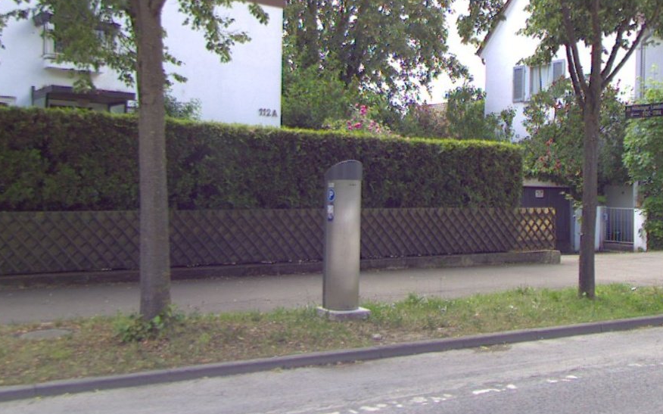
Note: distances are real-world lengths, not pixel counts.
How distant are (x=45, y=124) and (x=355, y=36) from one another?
18.8m

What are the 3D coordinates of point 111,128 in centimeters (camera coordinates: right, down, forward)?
(-314, -108, 1075)

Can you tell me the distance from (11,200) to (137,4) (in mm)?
5198

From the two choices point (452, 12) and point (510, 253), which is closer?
point (452, 12)

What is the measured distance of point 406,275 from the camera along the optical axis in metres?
11.8

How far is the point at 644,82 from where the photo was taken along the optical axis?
78.4 feet

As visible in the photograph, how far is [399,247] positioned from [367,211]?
0.88 m

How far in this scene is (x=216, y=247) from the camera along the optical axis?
1161 cm

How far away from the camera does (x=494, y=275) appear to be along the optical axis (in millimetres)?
12169

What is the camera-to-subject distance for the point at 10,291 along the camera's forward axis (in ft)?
31.1

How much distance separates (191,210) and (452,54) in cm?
2165

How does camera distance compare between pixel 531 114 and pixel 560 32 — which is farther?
pixel 531 114

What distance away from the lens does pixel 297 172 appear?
1219 centimetres

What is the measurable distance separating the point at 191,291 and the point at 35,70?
7.83m

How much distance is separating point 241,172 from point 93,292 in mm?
3116

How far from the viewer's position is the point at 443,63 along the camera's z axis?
31482 mm

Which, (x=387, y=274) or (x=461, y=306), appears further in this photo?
(x=387, y=274)

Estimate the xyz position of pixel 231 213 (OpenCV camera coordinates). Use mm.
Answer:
(-1553, 96, 11688)

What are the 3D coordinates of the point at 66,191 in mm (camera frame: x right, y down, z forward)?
(-3681, -221, 10537)

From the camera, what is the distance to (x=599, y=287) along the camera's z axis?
33.0ft

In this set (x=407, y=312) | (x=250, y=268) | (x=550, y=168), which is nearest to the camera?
(x=407, y=312)

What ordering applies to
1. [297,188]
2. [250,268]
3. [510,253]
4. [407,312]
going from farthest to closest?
[510,253], [297,188], [250,268], [407,312]

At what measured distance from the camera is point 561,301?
953cm
